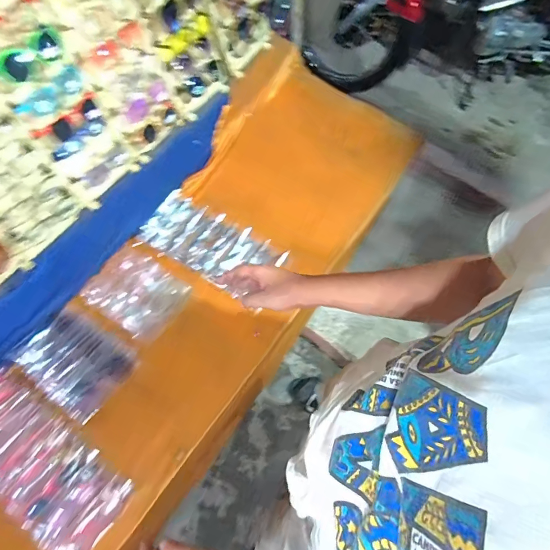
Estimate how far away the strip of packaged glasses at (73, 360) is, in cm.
75.5
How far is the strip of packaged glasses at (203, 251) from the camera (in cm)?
88.0
